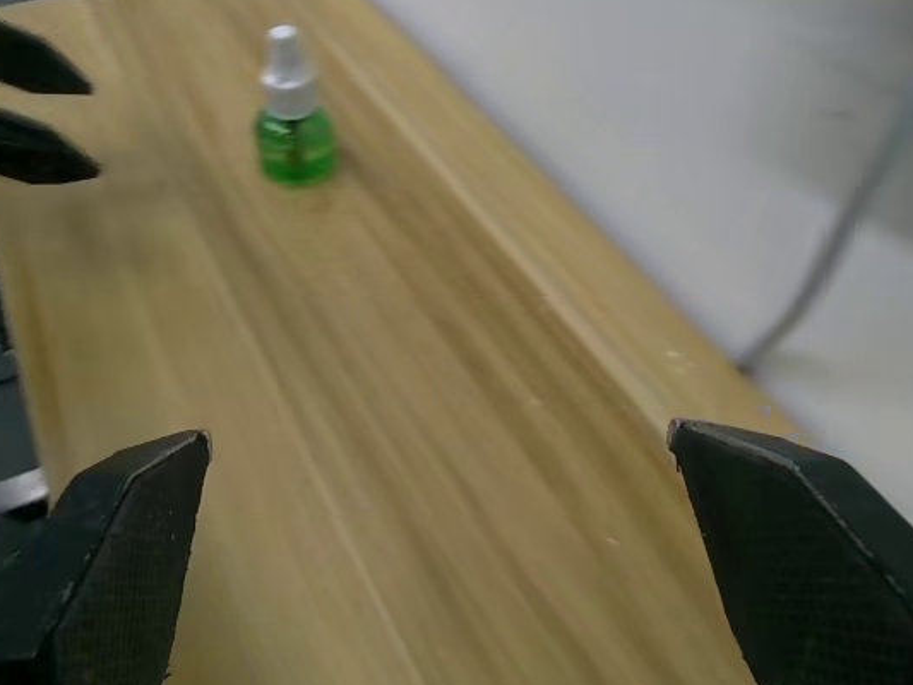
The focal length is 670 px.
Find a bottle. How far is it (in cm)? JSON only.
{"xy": [293, 131], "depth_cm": 34.6}
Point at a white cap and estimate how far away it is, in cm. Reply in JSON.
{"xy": [290, 74], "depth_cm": 32.7}
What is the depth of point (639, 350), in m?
0.307
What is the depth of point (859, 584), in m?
0.064
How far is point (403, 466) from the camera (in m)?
0.274
